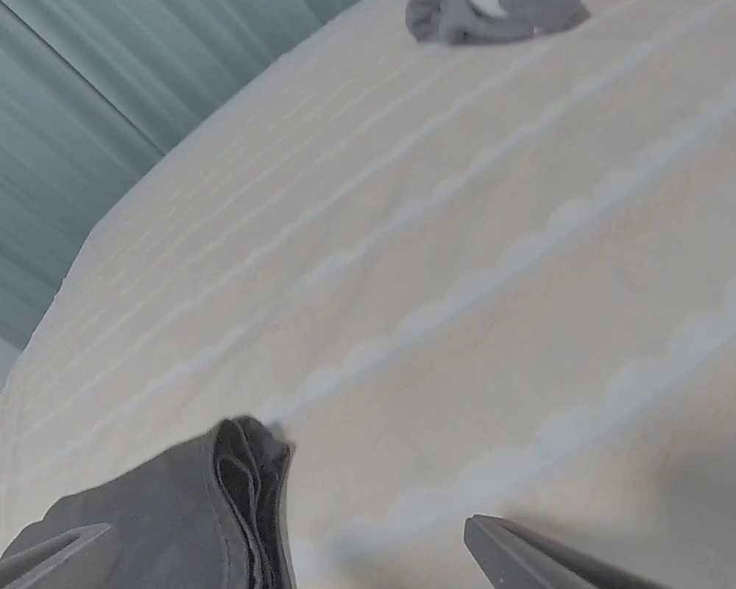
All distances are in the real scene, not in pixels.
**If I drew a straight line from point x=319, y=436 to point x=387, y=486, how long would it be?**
4 centimeters

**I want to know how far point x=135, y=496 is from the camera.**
16 centimeters

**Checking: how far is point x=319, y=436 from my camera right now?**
16 centimeters

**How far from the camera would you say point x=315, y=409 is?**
17 centimeters

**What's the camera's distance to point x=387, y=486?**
13 centimeters

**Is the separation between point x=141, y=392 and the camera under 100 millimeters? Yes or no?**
no

